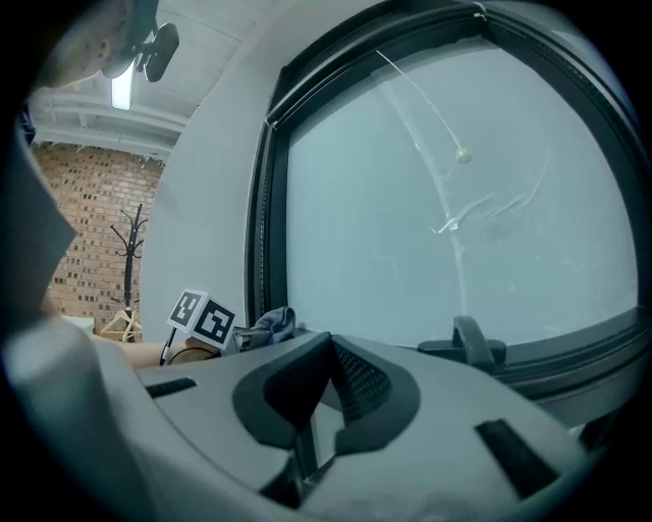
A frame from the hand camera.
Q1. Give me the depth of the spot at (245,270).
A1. 16.3 in.

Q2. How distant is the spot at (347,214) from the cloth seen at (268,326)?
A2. 12.1 in.

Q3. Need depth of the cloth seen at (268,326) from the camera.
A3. 12.8 in.

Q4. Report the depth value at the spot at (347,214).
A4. 12.5 in.

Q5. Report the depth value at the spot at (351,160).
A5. 12.6 in.

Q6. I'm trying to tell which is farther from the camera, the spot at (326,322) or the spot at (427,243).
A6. The spot at (326,322).

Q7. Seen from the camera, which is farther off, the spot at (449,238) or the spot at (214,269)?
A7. The spot at (214,269).

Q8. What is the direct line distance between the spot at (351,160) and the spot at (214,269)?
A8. 17.6 in.

